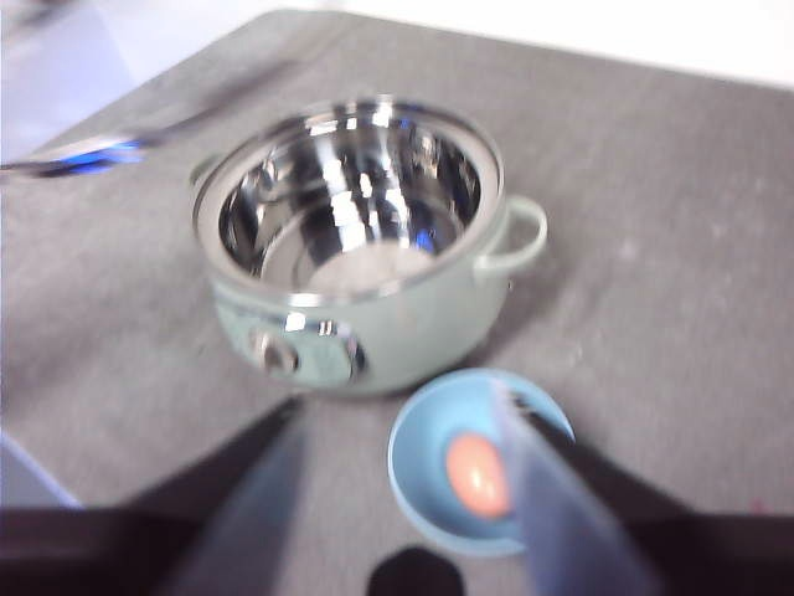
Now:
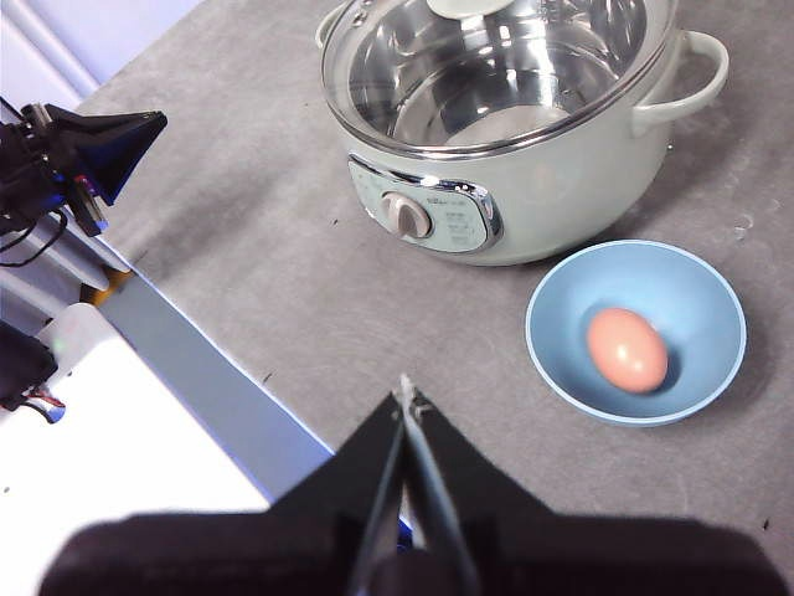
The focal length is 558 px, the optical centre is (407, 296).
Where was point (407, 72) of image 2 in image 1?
[273, 212]
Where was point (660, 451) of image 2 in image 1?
[516, 575]
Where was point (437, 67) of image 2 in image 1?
[302, 208]
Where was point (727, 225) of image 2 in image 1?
[561, 354]
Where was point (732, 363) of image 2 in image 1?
hidden
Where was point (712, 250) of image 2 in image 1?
[549, 377]
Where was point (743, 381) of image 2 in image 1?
hidden
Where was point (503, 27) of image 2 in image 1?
[362, 178]
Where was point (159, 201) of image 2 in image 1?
[2, 327]
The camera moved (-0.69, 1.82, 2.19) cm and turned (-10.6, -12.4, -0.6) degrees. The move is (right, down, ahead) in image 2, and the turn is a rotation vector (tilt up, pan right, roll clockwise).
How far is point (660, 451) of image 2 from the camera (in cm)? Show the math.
Same point in image 1: (516, 575)
Lens distortion: small
With the camera's turn undone = (516, 575) rotated by (10.6, 12.4, 0.6) degrees = (634, 471)
Parallax in x = 634 - 660 = -26 px
Pixels from centre = 634 - 407 = 227 px
Depth = (focal length * move right - pixels from centre * move ahead) / parallax = (558 * (-0.69) - 227 * 2.19) / (-26) = (-385.02 - 497.13) / (-26) = -882.15 / (-26) = 33.9 cm
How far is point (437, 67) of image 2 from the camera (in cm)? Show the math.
Same point in image 1: (302, 208)
Lens distortion: small
With the camera's turn undone = (302, 208) rotated by (10.6, 12.4, 0.6) degrees = (424, 99)
Parallax in y = 99 - 67 = 32 px
Pixels from centre = 99 - 296 = -197 px
Depth = (focal length * move down - pixels from centre * move ahead) / parallax = (558 * 1.82 - (-197) * 2.19) / 32 = (1015.56 - (-431.43)) / 32 = 1446.99 / 32 = 45.2 cm
